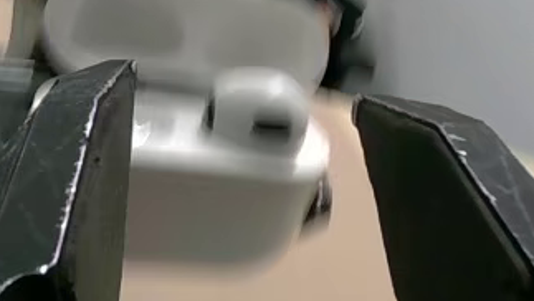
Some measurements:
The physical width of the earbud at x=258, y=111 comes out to 2.0 centimetres.
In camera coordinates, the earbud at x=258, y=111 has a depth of 12.7 centimetres.
